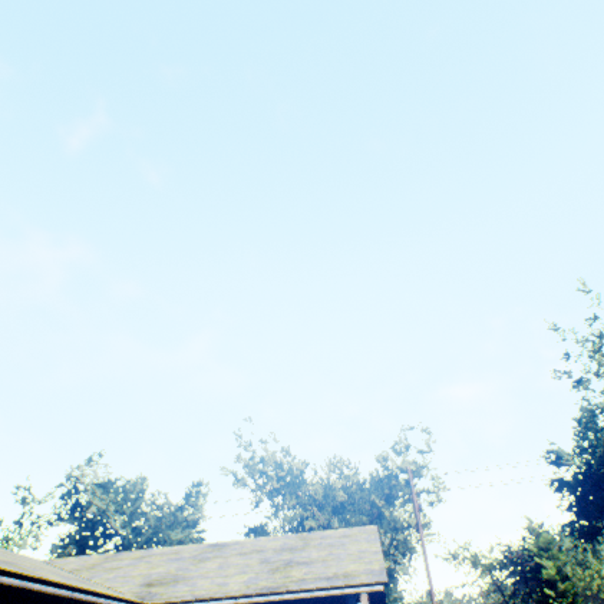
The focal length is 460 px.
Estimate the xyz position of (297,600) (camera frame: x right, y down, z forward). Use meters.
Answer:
(-0.09, 6.25, 8.68)

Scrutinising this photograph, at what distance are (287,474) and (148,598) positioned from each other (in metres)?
30.6

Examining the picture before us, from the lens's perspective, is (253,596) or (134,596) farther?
(134,596)

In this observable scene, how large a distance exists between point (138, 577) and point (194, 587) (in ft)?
7.66

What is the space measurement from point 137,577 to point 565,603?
64235 mm

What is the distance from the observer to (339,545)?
1067cm

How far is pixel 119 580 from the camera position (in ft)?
32.0

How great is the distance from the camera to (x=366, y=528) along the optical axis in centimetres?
1268

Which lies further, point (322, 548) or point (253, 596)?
point (322, 548)

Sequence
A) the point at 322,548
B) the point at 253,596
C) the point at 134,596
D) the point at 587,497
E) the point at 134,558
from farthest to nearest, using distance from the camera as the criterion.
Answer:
the point at 587,497, the point at 134,558, the point at 322,548, the point at 134,596, the point at 253,596

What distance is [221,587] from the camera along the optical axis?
26.6 ft

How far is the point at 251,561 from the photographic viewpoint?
10.1 m

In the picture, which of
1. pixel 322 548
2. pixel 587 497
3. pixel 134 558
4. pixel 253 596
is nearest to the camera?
pixel 253 596

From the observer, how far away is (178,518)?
7423 centimetres

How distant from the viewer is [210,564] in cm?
1030

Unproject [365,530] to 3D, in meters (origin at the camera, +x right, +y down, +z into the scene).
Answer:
(1.83, 6.79, 12.47)

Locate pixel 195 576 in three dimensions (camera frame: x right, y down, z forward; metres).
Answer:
(-2.31, 6.08, 9.30)

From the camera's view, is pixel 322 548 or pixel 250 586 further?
pixel 322 548

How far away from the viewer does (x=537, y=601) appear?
53777mm

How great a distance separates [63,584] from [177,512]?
3149 inches

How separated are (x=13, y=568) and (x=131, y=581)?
519cm

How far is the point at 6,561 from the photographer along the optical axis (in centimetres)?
638

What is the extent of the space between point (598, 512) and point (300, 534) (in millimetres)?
77118
